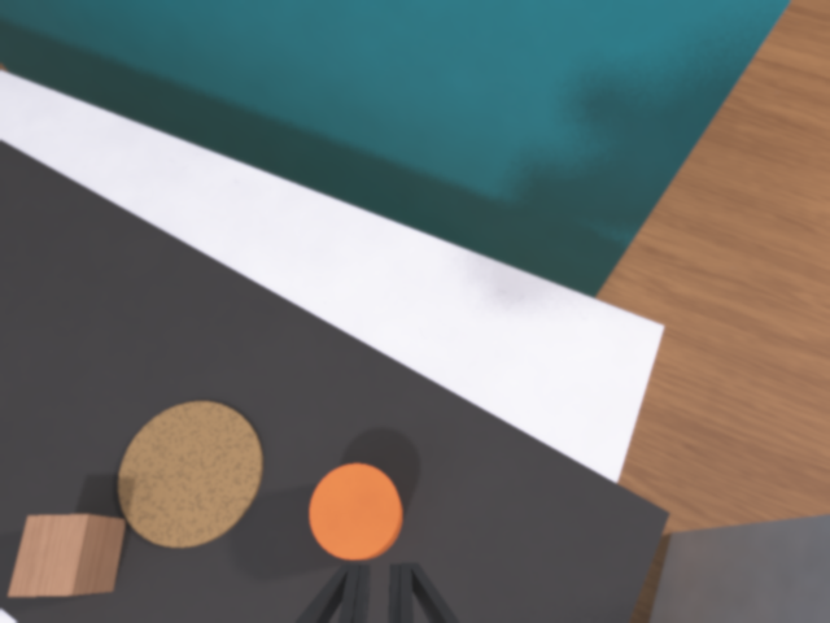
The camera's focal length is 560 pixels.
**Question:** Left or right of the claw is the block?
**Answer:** Left

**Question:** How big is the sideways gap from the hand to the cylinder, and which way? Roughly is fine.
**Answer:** 2 centimeters left

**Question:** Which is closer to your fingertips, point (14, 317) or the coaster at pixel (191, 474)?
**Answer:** The coaster

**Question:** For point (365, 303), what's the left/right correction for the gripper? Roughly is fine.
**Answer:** 2 centimeters left

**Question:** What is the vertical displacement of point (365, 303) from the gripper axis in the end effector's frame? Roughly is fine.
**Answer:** 6 centimeters up

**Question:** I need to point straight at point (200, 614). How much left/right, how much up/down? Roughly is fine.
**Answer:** 11 centimeters left, 11 centimeters down

